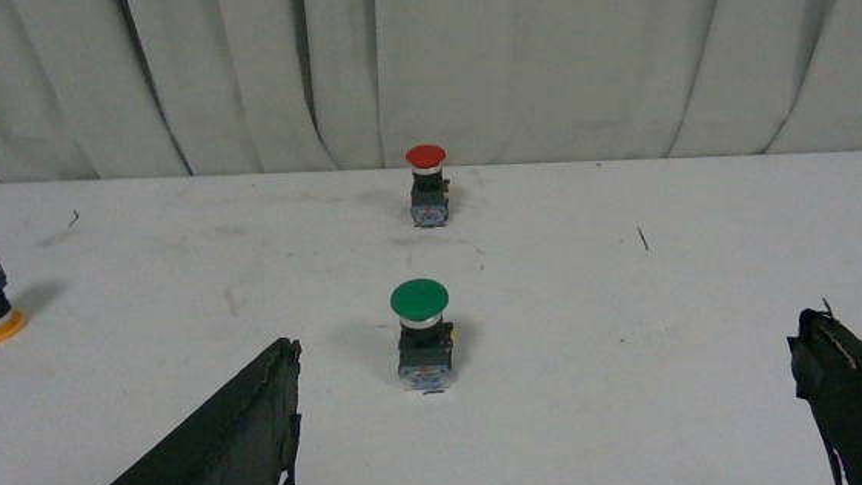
- If you slide a sheet of paper down over the printed photo from its top edge, which of the red-capped button near (423, 157) or the green button near (420, 300) gets hidden first?
- The red-capped button
- With focus locked on the green button near (420, 300), does the red-capped button near (423, 157) sit behind the focus or in front of the focus?
- Behind the focus
